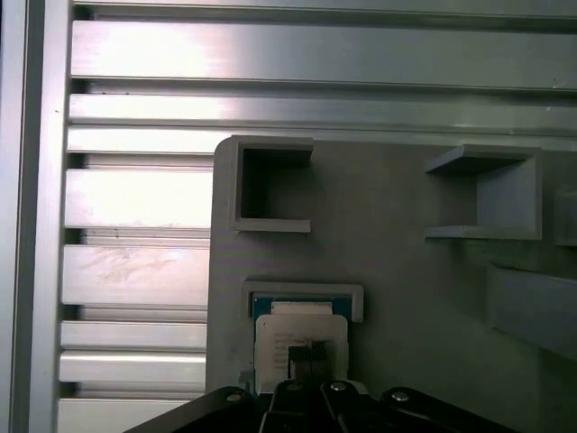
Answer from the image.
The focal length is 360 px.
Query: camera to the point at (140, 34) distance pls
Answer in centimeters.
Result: Depth: 19.0 cm.
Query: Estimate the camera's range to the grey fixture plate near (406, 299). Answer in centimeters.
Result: It's roughly 18.1 cm from the lens.
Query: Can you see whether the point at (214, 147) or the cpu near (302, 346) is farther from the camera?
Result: Probably the point at (214, 147).
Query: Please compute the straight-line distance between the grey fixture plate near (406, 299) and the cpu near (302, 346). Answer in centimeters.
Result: About 6.1 cm.
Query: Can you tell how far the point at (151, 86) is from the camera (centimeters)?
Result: It's roughly 19.1 cm from the lens.
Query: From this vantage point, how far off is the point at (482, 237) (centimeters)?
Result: It's about 14.3 cm away.
